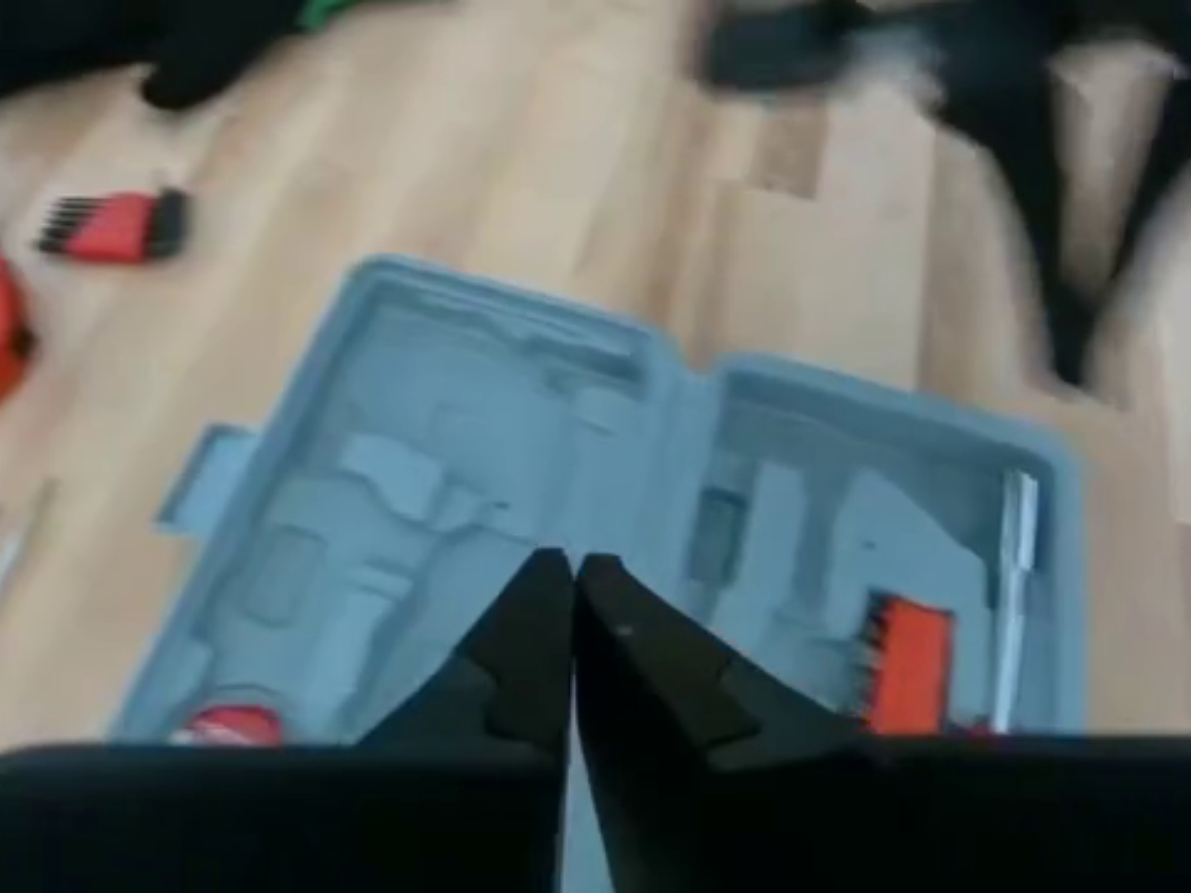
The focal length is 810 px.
Before I go further, how long is the red bit holder at (127,226)?
Answer:
2.4 inches
How far from the camera would you say the red bit holder at (127,226) is?
Answer:
12.9 inches
